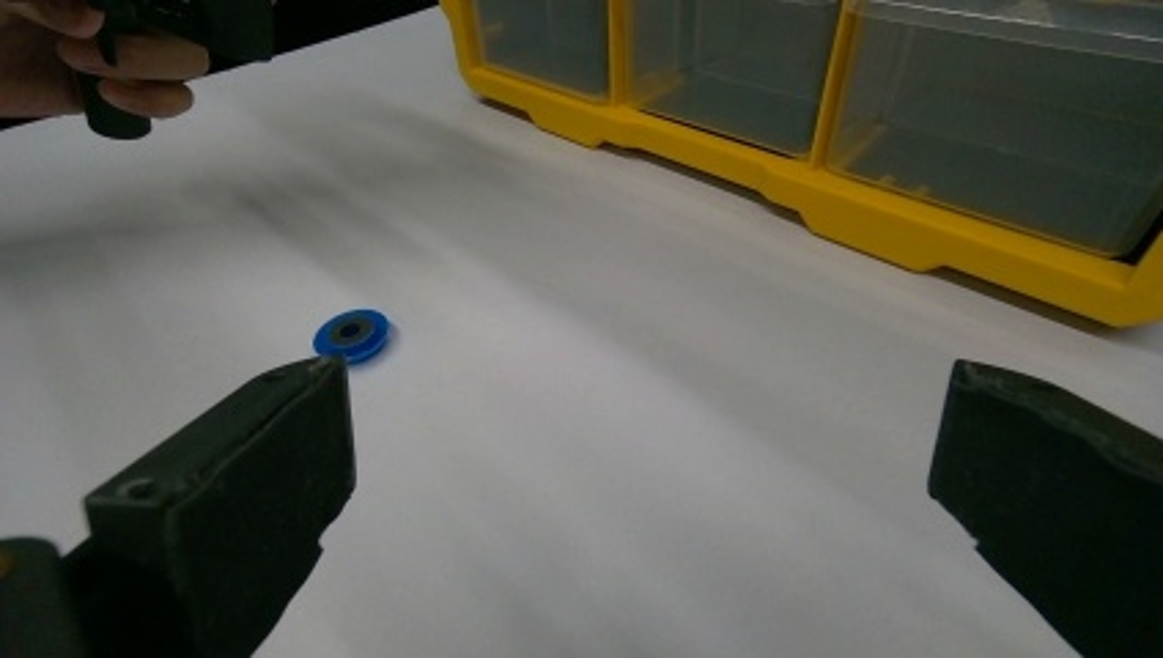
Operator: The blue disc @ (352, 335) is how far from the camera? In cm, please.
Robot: 23.8 cm from the camera.
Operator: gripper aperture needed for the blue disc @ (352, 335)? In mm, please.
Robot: That'd be about 28 mm.
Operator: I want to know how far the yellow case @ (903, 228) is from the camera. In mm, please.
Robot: The camera is 242 mm from the yellow case @ (903, 228).
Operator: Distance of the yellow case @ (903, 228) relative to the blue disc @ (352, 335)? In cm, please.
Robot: roughly 22.7 cm
